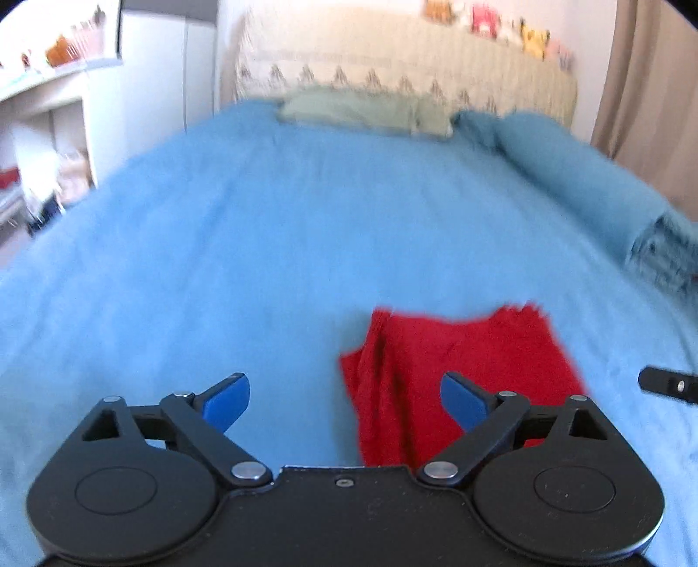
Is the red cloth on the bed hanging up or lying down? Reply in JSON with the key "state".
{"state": "lying down"}
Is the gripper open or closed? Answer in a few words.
It is open.
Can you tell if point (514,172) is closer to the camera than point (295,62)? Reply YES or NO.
YES.
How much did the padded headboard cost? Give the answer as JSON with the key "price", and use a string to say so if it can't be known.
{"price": "can't tell from the photo"}
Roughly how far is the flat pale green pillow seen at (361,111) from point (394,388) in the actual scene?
108.8cm.
